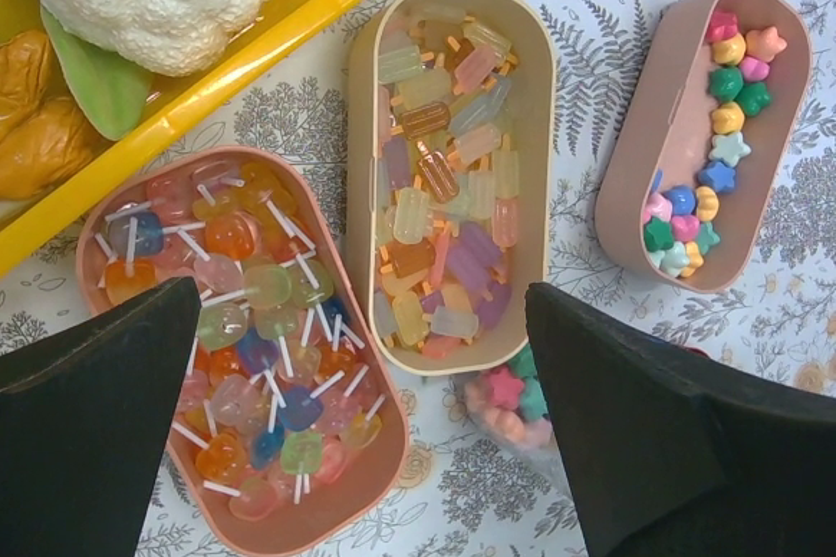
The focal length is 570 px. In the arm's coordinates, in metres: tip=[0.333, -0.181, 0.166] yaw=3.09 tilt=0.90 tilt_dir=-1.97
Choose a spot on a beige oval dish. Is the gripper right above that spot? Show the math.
Beige oval dish: at (665, 135)
Going straight down, the gripper lands at: (257, 250)
Gap right in the picture ≈ 0.227 m
Gap up in the picture ≈ 0.062 m
Picture right, in the arm's axes = (cos(yaw), sin(yaw)) = (cos(3.09), sin(3.09)) = (-0.999, 0.052)
Picture up, in the arm's axes = (-sin(yaw), cos(yaw)) = (-0.052, -0.999)
Move = gap right × picture right + gap up × picture up = 0.227 × (-0.999, 0.052) + 0.062 × (-0.052, -0.999) = (-0.230, -0.050) m
New position = tip + move = (0.333, -0.181) + (-0.230, -0.050) = (0.103, -0.231) m
Distance to move = √((-0.230)² + (-0.050)²) = 0.235 m
Lined up (within 0.02 m)? 0.235 ≥ 0.02, so no
